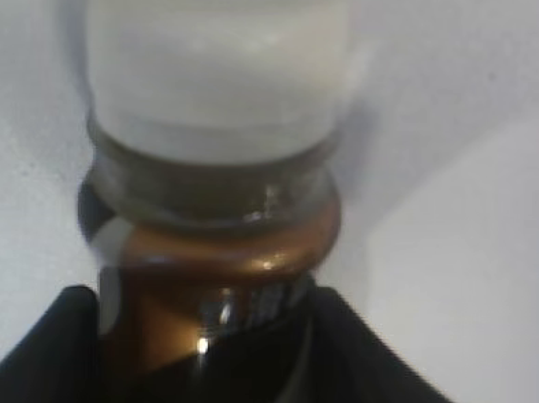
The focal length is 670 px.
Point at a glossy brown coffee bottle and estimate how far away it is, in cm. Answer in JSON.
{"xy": [211, 216], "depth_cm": 8.0}
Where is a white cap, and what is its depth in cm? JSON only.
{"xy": [218, 59], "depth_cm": 7.3}
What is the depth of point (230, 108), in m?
0.075
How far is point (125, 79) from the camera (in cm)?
7.8
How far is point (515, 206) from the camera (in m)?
0.122
